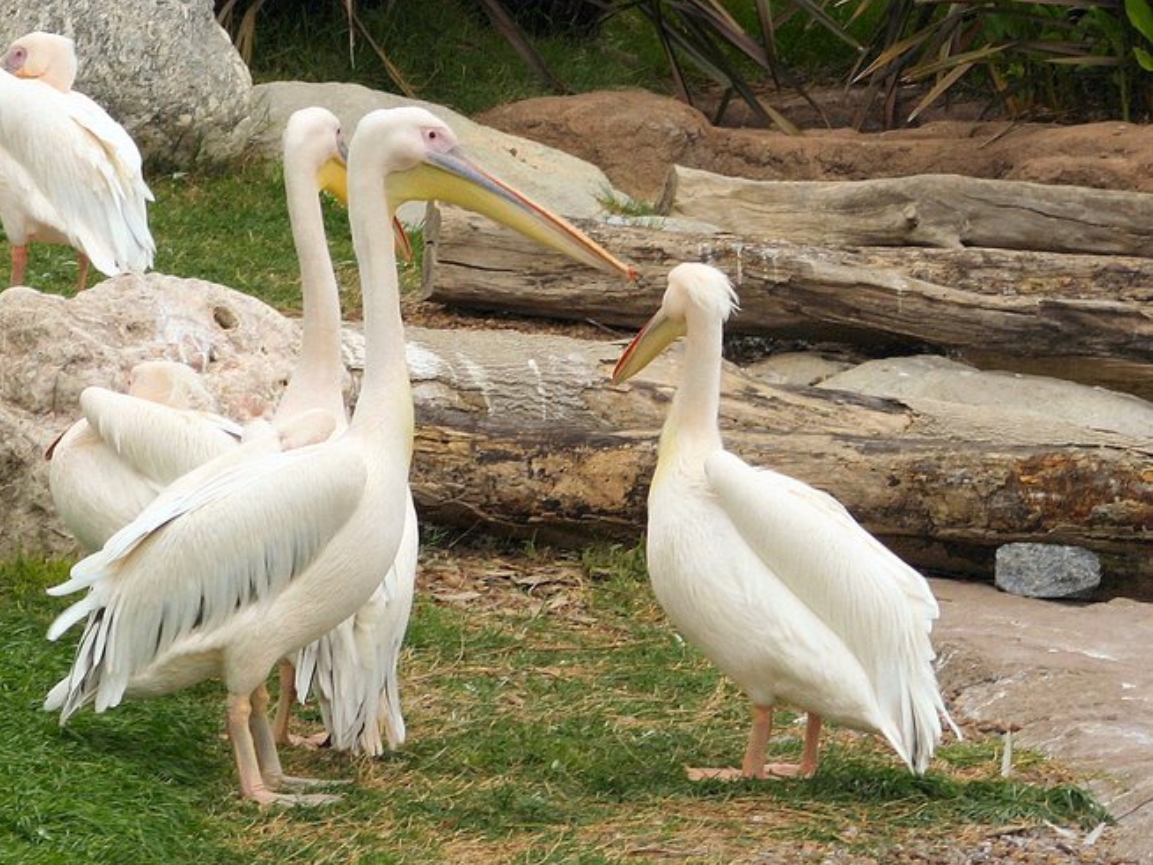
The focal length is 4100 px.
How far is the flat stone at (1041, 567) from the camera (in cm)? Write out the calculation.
Opposite edges: (993, 569), (1102, 575)
Physical span ≈ 31.4 cm
Span in pixels = √((1102 − 993)² + (575 − 569)²) = 109 px
Depth = focal length × physical span / span in pixels = 4100 × 31.4 / 109 = 1181.1 cm
